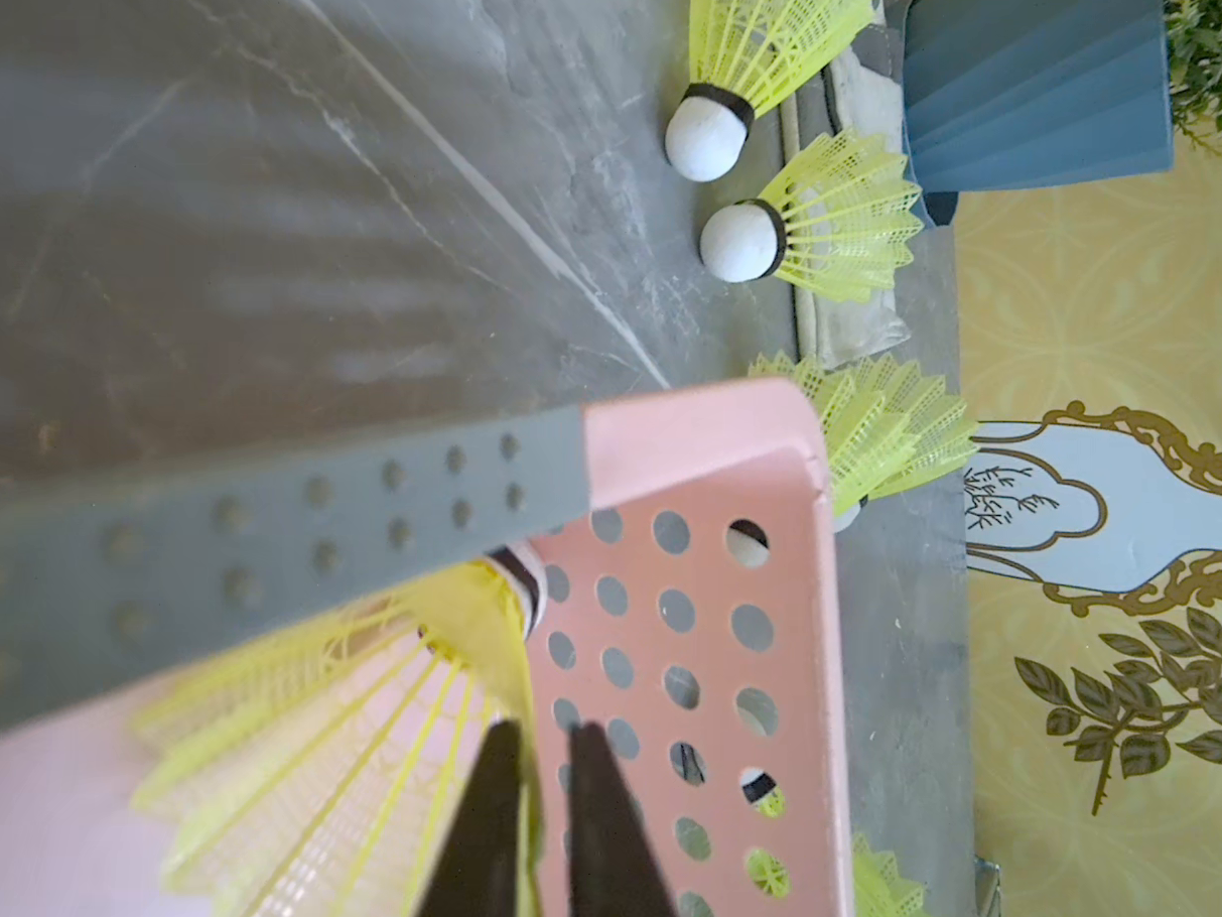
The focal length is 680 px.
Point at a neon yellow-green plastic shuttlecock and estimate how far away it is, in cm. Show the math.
Pixel: (828, 224)
Opposite edges: (800, 286), (828, 137)
Size in pixels = sqrt((828 - 800)^2 + (286 - 137)^2) = 152 px
True size: about 5.6 cm
Depth = focal length * true size / size in pixels = 680 * 5.6 / 152 = 25.1 cm
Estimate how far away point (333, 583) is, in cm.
5.0
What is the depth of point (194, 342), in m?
0.120
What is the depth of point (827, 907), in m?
0.123
